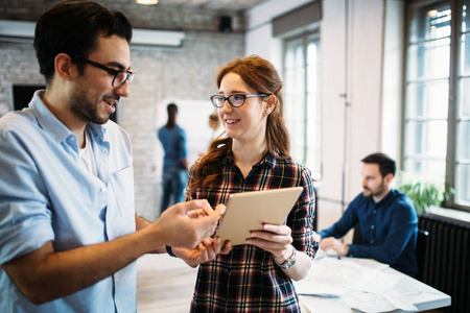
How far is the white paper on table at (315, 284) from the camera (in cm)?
195.1
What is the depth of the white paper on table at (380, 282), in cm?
204.5
